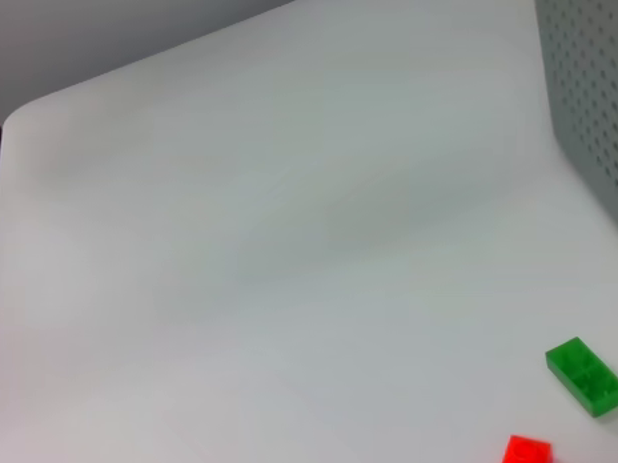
Q: checking depth order, the spot at pixel (104, 317) or the spot at pixel (506, 390) nearer the camera?
A: The spot at pixel (506, 390)
Q: Please give distance of the spot at pixel (104, 317) from the spot at pixel (494, 33). In mm, please.
A: 322mm
Q: Distance of the spot at pixel (179, 350) from the lens? In mm, please.
A: 414mm
Q: Which is more close to camera, the spot at pixel (107, 442) or the spot at pixel (144, 161)?
A: The spot at pixel (107, 442)
Q: From this vantage point, how far off is the spot at pixel (175, 405)? In mm, please.
A: 386mm
Q: How much distance separates the camera from the spot at pixel (494, 33)? In mm, please.
A: 556mm
